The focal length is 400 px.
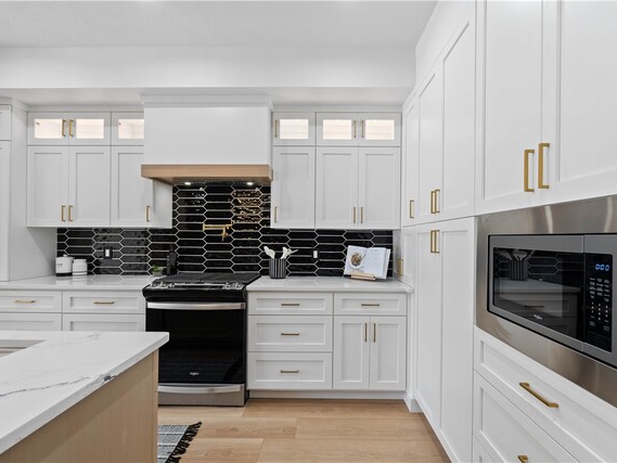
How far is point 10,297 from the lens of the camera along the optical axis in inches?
121

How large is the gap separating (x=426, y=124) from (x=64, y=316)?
2.93 metres

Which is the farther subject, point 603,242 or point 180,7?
point 180,7

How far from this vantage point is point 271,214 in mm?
3324

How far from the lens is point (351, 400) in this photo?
3.00m

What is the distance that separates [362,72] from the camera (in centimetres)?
294

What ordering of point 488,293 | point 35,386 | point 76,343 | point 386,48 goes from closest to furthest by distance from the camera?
point 35,386
point 76,343
point 488,293
point 386,48

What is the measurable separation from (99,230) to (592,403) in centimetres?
383

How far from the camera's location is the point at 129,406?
1.09m

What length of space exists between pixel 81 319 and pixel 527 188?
311 cm

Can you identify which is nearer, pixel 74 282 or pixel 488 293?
pixel 488 293

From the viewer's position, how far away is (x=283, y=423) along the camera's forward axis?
2.67 metres

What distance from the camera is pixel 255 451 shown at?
2.34 meters

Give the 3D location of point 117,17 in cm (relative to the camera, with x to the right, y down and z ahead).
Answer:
(-122, -137, 261)

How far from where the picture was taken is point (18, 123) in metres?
3.32

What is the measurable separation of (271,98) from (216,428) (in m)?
2.40

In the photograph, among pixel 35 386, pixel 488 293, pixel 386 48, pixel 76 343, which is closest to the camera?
pixel 35 386

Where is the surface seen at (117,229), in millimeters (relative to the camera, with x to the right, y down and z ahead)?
(-1734, -20, 3715)

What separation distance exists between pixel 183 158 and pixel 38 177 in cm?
129

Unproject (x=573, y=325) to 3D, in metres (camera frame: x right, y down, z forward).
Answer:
(0.68, 0.24, 1.01)

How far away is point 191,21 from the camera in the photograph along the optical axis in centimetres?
263

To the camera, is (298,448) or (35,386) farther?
(298,448)

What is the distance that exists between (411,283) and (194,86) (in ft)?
7.12
